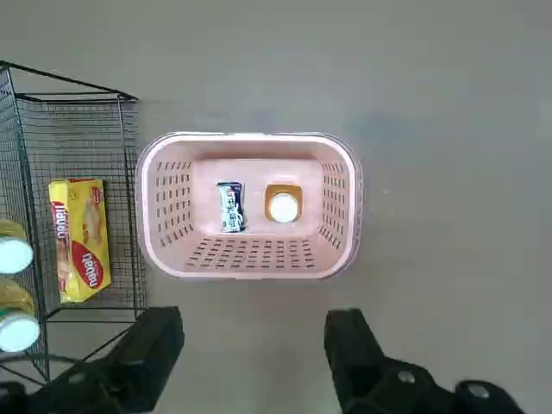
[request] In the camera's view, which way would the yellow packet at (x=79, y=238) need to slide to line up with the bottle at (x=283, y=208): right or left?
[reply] right
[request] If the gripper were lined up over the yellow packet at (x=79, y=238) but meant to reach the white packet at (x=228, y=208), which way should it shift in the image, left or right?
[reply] right
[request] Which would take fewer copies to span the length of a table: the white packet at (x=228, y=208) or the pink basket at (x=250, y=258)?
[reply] the pink basket
